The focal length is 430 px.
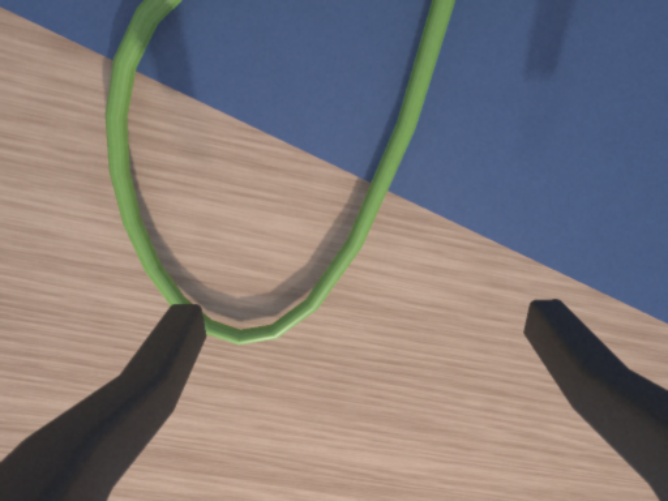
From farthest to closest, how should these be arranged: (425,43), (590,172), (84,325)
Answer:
(84,325) → (590,172) → (425,43)

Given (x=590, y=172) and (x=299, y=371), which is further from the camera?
(x=299, y=371)

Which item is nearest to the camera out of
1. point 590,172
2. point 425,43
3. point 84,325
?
point 425,43

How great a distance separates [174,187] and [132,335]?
0.211 feet

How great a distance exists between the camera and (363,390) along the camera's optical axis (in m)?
0.180

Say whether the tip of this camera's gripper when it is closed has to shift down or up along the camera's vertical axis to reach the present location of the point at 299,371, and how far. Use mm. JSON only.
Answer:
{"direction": "down", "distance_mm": 30}

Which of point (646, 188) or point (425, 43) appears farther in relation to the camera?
point (646, 188)

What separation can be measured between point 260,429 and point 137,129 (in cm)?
13.3

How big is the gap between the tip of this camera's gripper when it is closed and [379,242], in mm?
38

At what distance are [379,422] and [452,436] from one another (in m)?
0.035

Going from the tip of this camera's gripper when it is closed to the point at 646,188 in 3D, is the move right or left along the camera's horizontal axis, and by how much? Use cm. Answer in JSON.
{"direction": "right", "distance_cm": 9.2}

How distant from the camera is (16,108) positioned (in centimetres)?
12.3

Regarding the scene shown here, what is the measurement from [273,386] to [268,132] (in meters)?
0.105

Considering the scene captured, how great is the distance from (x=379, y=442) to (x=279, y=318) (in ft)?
0.280

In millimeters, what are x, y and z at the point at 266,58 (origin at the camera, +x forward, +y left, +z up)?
(116, 18, 52)

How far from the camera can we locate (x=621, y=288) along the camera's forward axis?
6.15 inches

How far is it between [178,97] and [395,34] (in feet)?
0.207

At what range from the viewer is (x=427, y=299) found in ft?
0.521

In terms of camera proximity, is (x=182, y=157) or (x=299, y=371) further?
(x=299, y=371)

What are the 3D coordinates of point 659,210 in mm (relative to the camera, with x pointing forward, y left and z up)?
(142, -107, 13)

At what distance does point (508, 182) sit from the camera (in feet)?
0.444

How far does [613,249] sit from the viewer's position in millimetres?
148

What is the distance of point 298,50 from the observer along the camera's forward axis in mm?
116

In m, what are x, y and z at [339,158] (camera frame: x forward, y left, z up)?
(0.130, -0.002, 0.028)

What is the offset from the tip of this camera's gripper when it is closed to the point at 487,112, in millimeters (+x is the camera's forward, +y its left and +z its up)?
(8, -36, 59)

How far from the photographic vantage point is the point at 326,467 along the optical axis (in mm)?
203

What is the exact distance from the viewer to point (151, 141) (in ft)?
0.421
